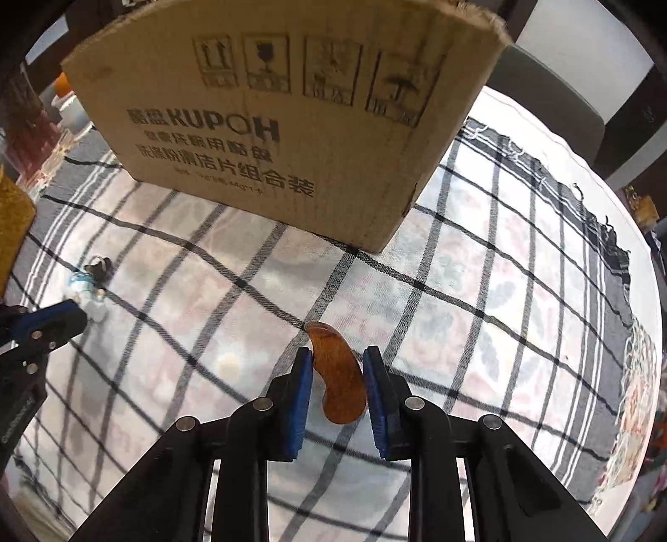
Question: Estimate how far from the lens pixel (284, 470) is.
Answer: 0.12 meters

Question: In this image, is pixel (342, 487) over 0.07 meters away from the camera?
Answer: yes

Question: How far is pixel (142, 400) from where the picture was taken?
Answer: 0.12 meters

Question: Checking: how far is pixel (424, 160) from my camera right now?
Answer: 0.08 meters

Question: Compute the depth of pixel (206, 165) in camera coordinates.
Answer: 0.13 meters

